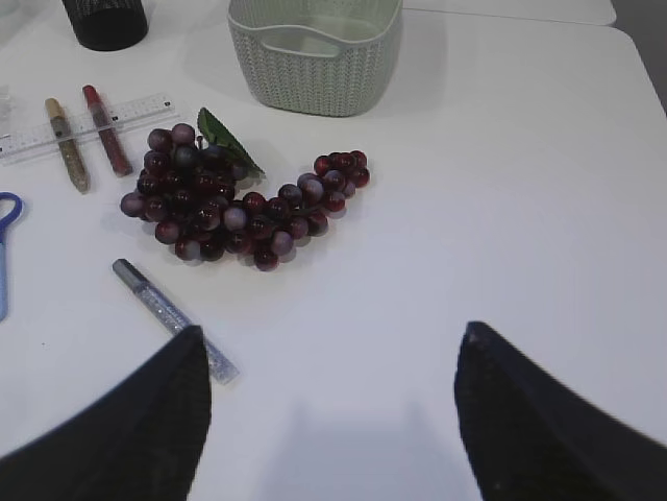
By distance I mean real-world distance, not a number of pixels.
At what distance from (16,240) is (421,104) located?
38.5 cm

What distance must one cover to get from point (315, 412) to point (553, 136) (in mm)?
352

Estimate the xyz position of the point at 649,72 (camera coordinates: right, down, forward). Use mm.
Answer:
(396, -200, 649)

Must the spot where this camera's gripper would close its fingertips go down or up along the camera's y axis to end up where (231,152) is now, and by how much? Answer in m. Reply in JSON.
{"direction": "up", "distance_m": 0.091}

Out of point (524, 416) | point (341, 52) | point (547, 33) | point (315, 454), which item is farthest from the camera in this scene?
point (547, 33)

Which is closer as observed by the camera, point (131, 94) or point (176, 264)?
point (176, 264)

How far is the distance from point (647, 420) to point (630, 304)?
0.290 feet

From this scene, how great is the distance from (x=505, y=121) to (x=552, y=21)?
0.211 m

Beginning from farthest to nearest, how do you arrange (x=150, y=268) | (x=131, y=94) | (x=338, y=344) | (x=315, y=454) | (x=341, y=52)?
(x=131, y=94)
(x=341, y=52)
(x=150, y=268)
(x=338, y=344)
(x=315, y=454)

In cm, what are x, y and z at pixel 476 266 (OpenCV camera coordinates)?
(11.1, 2.8, 40.3)

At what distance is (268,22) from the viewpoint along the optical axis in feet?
1.849

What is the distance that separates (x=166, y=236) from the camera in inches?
14.54

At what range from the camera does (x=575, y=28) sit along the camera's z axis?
620 mm

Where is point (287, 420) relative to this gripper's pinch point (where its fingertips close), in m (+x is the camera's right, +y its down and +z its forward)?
(-0.030, 0.094, 0.204)

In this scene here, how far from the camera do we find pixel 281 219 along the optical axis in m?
0.382

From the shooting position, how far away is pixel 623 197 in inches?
17.85

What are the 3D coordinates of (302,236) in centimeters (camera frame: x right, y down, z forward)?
(-2.5, 0.4, 39.4)

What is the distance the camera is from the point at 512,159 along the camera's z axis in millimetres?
479

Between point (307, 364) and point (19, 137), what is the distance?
1.155 ft

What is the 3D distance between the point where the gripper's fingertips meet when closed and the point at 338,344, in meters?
0.243

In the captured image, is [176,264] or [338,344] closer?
[338,344]

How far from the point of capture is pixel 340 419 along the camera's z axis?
1.070 feet

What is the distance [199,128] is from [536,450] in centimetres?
41.2

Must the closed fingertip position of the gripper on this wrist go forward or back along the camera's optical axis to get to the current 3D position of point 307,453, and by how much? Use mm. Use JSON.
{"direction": "forward", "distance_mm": 192}

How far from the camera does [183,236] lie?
375mm

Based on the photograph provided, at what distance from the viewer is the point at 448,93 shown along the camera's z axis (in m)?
0.538

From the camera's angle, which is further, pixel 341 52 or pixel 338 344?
pixel 341 52
